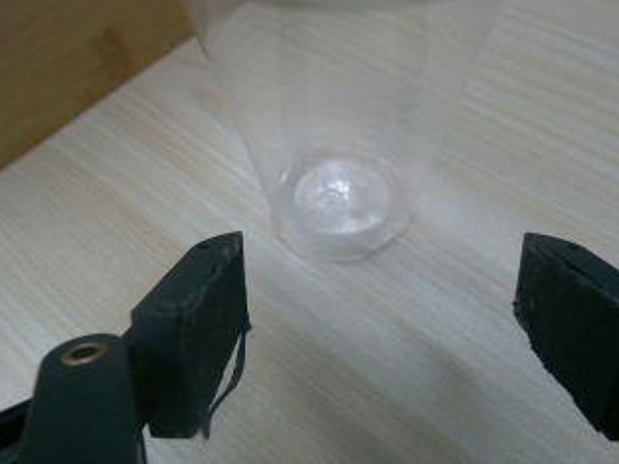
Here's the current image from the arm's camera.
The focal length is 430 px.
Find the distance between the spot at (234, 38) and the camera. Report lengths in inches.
2.8 inches
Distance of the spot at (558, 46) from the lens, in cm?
18.6 centimeters
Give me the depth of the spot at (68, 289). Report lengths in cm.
14.0 centimeters
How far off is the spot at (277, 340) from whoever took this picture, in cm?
12.7 centimeters
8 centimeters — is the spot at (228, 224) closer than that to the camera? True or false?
false
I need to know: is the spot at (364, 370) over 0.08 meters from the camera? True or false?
true
